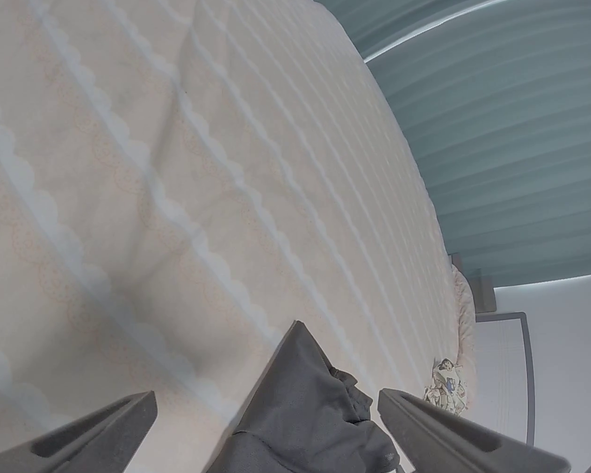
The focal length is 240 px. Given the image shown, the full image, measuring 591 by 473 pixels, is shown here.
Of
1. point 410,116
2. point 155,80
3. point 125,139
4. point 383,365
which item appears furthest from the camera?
point 410,116

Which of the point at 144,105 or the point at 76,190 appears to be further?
the point at 144,105

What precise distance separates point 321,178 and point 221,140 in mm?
166

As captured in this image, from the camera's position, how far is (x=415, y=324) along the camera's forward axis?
1.843 ft

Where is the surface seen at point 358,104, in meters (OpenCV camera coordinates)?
(0.177, -0.364, 0.638)

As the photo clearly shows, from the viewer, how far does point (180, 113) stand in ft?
0.639

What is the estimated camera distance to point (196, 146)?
0.657ft

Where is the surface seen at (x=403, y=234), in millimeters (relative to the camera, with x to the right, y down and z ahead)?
(282, -10, 620)

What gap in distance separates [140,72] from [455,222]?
1856 millimetres

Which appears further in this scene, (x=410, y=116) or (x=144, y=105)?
(x=410, y=116)

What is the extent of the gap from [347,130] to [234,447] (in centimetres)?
54.3

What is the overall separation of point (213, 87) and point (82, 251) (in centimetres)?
21.1

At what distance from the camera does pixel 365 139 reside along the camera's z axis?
58.1 centimetres

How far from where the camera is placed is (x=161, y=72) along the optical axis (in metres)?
0.188

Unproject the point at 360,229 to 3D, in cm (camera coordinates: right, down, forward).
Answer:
(11.0, -1.3, 41.1)

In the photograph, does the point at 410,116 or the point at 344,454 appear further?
the point at 410,116

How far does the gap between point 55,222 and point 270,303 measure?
0.593 feet

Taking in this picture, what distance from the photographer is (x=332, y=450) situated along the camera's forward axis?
0.197m

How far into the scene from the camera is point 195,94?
0.701 feet

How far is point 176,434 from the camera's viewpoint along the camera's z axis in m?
0.118

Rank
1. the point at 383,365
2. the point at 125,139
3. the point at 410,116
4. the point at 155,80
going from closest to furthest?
the point at 125,139, the point at 155,80, the point at 383,365, the point at 410,116

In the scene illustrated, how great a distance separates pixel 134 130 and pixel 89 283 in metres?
0.119

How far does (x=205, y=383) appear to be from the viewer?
0.486 ft
